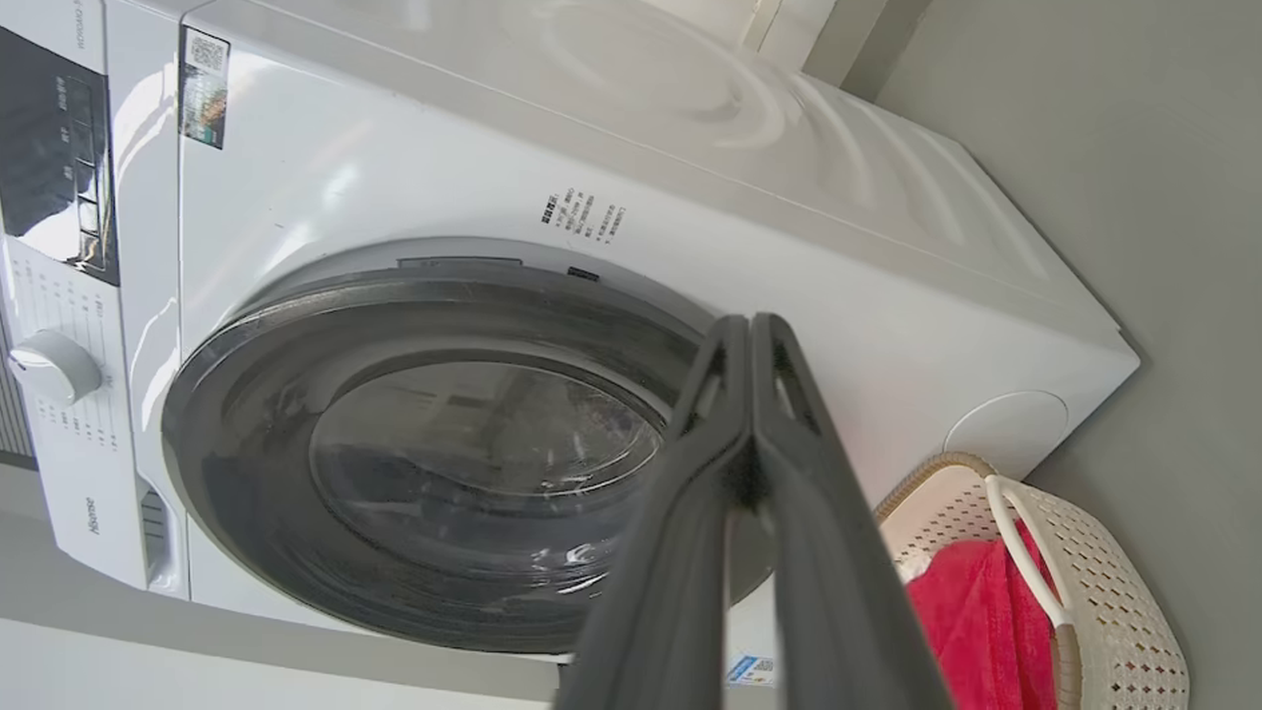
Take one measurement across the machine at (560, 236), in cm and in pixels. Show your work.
Real size ≈ 92.7 cm
Edge pixels: (8, 319), (986, 173)
Size in the image = √((986 - 8)² + (319 - 173)²) = 989 px
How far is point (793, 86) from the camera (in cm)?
81.2
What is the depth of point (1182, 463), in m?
0.495
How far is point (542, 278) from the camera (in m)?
0.404
